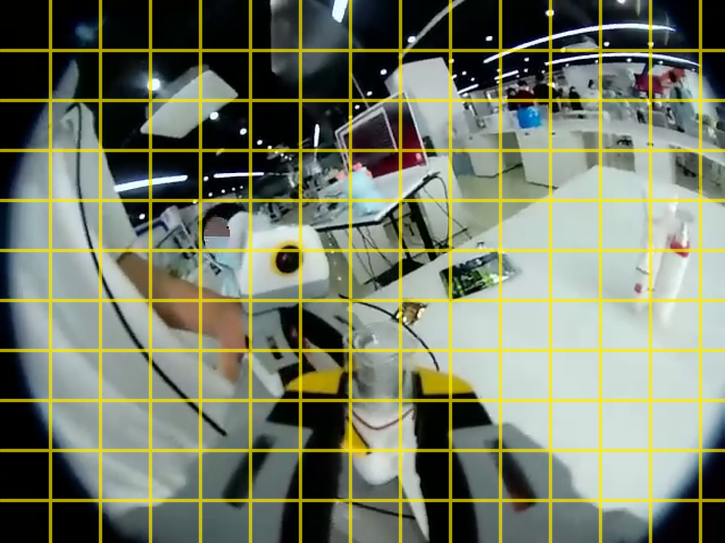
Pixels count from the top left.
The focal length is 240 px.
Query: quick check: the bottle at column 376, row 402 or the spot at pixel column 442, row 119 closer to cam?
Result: bottle at column 376, row 402
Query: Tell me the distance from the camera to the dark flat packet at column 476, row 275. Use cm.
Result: 45
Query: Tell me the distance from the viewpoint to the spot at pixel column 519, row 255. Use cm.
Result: 45
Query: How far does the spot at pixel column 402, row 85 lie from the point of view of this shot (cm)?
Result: 375
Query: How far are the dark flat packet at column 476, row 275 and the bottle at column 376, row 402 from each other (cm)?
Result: 41
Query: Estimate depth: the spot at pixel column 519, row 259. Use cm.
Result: 44
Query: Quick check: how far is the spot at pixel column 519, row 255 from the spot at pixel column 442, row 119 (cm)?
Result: 456
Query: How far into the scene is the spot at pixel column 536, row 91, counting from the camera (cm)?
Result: 285
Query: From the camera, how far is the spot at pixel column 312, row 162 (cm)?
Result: 480
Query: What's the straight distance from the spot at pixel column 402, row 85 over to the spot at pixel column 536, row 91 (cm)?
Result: 271
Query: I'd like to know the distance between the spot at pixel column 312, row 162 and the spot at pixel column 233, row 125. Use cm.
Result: 204
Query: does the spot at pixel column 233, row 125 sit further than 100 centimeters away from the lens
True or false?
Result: True
